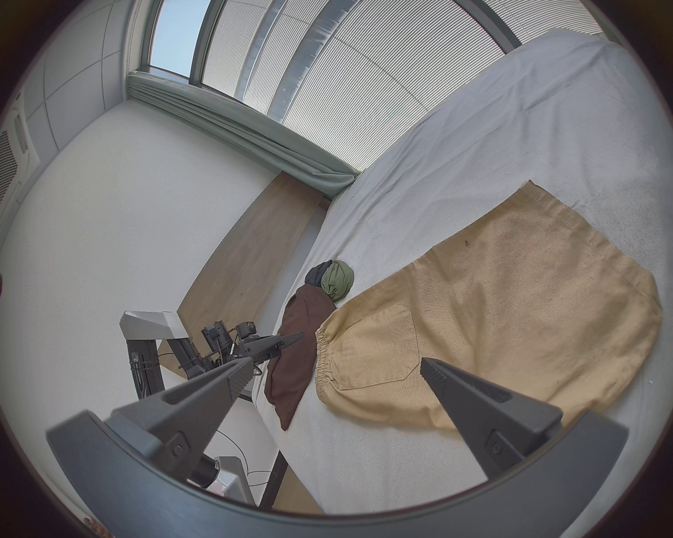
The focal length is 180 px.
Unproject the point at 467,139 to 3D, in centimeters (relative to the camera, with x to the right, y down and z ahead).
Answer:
(34.2, -33.7, 34.3)

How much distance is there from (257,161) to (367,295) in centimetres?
141.4

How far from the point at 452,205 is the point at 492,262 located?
6.81 inches

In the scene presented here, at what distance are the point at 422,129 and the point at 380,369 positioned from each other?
3.108 ft

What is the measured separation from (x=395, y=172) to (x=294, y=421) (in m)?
0.864

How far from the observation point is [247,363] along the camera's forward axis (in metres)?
0.081

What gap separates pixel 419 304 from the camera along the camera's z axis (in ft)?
0.817

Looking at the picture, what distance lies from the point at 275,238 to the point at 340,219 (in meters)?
0.454

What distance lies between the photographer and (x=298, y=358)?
0.455 metres

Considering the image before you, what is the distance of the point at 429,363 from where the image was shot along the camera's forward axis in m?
0.078

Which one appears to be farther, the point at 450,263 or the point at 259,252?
the point at 259,252

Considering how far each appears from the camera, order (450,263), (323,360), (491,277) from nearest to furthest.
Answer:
(491,277)
(450,263)
(323,360)

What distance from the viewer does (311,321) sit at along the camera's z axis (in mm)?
509

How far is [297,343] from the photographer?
48.2 centimetres

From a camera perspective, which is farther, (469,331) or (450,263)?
(450,263)

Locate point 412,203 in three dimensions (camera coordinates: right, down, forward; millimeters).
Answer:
(197, -171, 434)

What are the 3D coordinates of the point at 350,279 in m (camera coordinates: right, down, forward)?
(0.041, 0.028, 0.497)

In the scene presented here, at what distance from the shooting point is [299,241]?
1.178 metres

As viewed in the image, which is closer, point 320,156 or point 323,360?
point 323,360

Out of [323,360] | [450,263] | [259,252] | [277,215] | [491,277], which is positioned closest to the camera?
[491,277]

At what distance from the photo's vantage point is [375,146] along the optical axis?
1.050 metres

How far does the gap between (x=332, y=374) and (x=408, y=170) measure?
2.108ft

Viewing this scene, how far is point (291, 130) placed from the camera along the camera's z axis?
1.007 meters
